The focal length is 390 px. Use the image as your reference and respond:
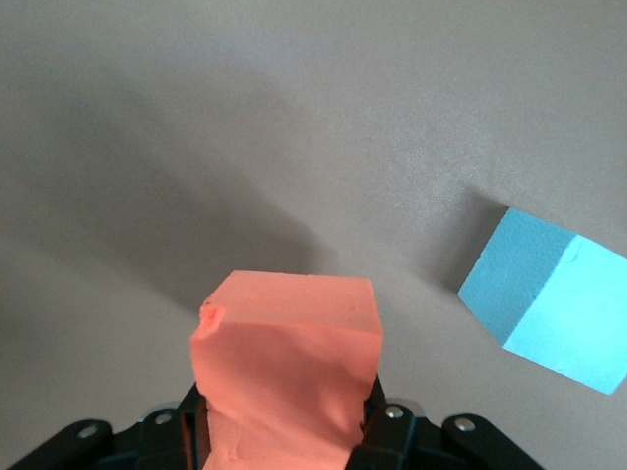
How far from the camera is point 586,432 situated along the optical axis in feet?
0.822

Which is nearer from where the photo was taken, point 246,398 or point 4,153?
point 246,398

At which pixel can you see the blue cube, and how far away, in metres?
[552,298], 0.164 metres

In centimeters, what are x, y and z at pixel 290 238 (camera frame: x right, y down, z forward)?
(-1.3, 0.2, 21.7)

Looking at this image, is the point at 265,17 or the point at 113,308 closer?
the point at 265,17

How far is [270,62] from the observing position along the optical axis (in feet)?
0.636

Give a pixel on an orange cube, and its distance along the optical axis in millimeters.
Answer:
[289, 384], 119 millimeters

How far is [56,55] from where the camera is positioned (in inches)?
7.61

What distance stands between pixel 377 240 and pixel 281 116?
0.086 metres

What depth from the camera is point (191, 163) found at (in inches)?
8.14

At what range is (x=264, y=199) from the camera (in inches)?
8.33

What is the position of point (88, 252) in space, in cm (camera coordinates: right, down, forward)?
(-12.9, 1.0, 22.0)

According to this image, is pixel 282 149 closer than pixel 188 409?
No

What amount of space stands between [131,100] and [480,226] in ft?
0.658

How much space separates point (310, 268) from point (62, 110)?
0.156 metres

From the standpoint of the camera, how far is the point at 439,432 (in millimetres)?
110

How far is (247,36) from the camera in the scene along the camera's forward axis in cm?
19.1

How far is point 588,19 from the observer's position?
0.188 meters

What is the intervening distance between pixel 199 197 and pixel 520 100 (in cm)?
17.8
